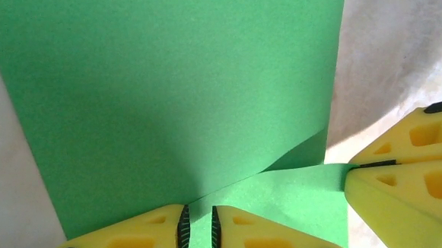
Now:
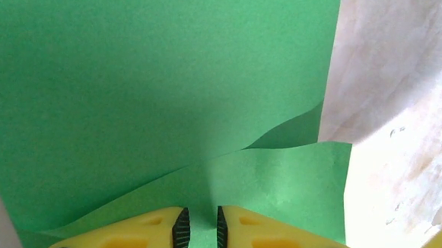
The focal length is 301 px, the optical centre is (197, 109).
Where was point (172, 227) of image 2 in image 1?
on the gripper
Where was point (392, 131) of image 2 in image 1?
hidden
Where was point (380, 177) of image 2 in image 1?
[360, 232]
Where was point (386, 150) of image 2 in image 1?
hidden
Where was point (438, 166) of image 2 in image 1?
hidden
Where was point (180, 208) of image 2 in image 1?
on the gripper
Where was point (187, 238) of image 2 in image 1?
on the gripper
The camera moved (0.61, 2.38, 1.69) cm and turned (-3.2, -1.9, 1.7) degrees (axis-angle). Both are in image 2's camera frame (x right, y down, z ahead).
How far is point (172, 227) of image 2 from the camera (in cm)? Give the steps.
Same point in image 1: it moves with the camera, so can't triangulate
Estimated depth ~ 7.5 cm
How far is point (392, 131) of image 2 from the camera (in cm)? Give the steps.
Same point in image 1: hidden, so can't triangulate
Estimated depth ~ 14.9 cm
